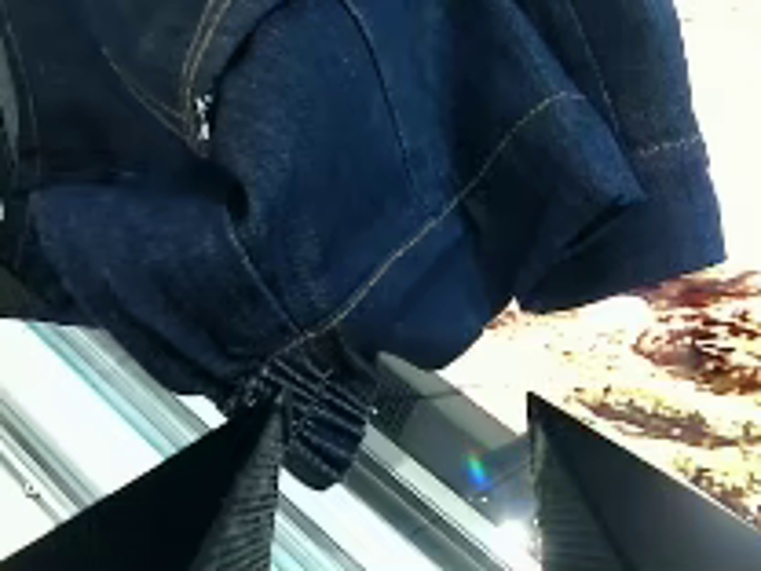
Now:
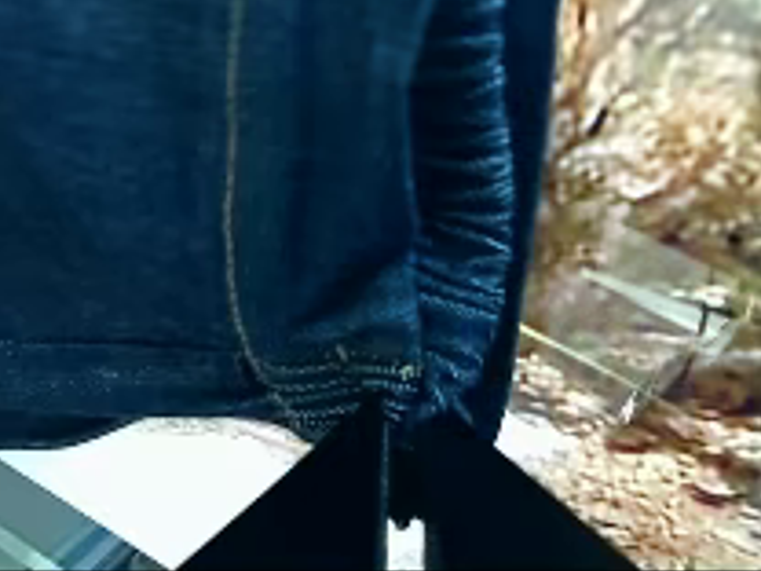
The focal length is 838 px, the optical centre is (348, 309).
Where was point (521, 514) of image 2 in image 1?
on the gripper
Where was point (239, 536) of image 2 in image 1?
on the gripper
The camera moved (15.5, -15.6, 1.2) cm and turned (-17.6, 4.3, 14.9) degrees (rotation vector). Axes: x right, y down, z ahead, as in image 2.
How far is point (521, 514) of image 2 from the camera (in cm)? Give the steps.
Same point in image 1: it moves with the camera, so can't triangulate
Depth ≈ 11.9 cm
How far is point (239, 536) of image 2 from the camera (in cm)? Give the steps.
Same point in image 1: it moves with the camera, so can't triangulate
Depth ≈ 11.0 cm
